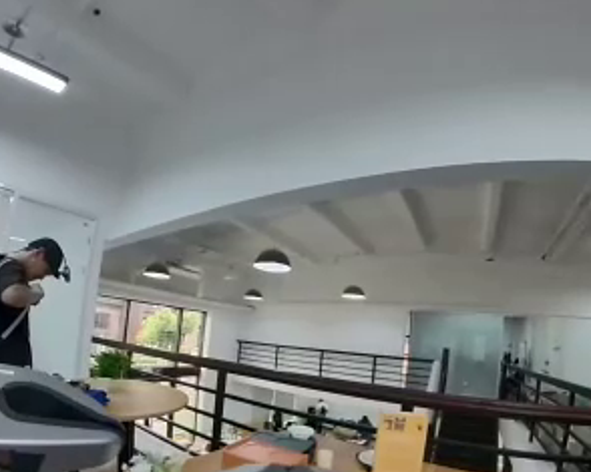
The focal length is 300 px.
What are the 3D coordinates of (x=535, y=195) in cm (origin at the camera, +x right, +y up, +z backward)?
(342.0, 75.1, -379.7)

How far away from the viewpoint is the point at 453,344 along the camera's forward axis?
602.6cm

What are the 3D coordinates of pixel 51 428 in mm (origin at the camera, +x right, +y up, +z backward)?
(-155, -110, -130)

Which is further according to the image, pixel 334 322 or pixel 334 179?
pixel 334 322

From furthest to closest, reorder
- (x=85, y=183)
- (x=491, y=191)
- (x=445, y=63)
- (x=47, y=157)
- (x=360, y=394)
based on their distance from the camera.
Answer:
(x=491, y=191) → (x=85, y=183) → (x=47, y=157) → (x=445, y=63) → (x=360, y=394)

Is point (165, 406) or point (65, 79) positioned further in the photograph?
point (65, 79)

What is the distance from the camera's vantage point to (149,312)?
6454 millimetres

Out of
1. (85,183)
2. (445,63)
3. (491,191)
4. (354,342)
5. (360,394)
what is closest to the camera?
(360,394)

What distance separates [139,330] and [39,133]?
4.894 meters

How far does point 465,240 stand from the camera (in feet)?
18.022

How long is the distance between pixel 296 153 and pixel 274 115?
1.651 ft

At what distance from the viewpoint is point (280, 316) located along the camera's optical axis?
7577 millimetres

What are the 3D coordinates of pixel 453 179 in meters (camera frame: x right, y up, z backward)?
(0.888, 0.350, -1.652)

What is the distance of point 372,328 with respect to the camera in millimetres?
6478

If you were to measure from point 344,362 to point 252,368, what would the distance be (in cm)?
531.9

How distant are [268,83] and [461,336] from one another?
6.267 m

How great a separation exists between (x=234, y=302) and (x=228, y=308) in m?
0.312

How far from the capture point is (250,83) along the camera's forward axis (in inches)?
107.75

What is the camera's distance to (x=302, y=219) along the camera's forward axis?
5.510m

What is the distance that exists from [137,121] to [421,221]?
4.656 m

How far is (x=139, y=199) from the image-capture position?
3.181 m

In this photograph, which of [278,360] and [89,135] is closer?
[89,135]

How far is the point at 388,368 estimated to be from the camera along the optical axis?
6056 mm
